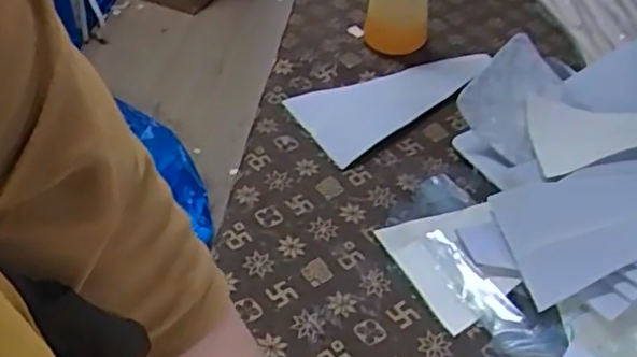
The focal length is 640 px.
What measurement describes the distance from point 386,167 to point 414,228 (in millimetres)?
83

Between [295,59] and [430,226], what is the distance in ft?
0.84

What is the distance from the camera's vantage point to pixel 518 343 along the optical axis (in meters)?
0.46

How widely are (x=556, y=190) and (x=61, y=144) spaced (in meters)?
0.43

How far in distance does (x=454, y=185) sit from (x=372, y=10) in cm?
24.5

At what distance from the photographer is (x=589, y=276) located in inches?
18.66

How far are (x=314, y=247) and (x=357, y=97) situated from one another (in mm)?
191

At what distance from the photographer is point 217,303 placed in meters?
0.27

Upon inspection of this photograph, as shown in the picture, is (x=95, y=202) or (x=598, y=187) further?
(x=598, y=187)

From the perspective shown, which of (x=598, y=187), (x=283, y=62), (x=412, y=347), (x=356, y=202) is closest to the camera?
(x=412, y=347)

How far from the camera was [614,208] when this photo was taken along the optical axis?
49.2 cm

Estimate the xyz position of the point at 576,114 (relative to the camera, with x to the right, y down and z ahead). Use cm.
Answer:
(24.3, -6.0, 60.0)

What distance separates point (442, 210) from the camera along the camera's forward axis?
55.2 centimetres

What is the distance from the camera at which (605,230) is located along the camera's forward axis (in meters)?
0.49

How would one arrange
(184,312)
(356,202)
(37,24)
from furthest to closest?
(356,202), (184,312), (37,24)

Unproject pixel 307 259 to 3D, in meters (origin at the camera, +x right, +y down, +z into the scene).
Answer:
(-0.009, 0.066, 0.518)

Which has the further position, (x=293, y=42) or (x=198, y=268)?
(x=293, y=42)

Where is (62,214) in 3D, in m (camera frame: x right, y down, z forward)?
(-0.074, 0.010, 0.183)

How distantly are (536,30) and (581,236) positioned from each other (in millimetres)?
333

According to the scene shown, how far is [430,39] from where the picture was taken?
0.71 meters

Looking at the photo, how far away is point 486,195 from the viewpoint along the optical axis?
0.56 m

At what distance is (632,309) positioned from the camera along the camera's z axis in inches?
17.86
